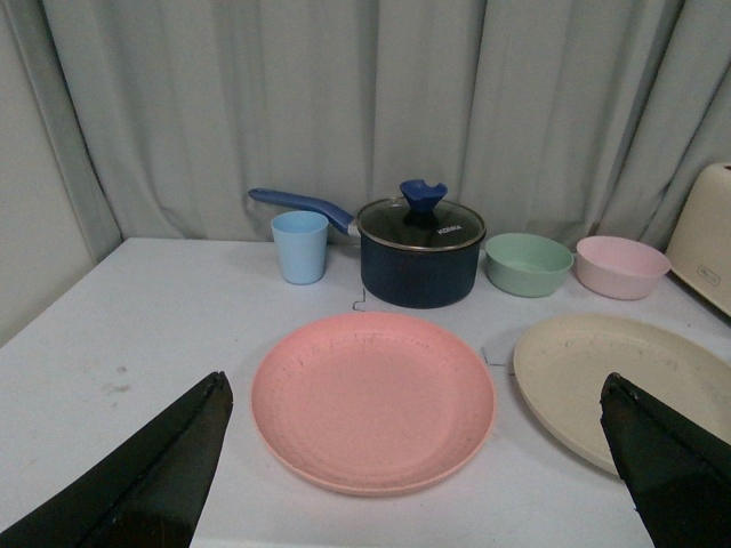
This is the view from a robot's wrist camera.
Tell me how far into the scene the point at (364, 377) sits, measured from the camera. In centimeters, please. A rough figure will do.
47
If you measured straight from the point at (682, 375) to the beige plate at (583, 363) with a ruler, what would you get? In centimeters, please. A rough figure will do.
10
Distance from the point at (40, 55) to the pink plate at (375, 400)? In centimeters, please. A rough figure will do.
57
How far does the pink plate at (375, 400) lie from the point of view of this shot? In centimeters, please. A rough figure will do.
44
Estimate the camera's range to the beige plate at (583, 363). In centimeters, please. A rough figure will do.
49
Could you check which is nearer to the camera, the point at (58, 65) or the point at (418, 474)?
point at (418, 474)
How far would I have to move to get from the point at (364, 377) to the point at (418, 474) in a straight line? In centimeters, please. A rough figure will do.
12
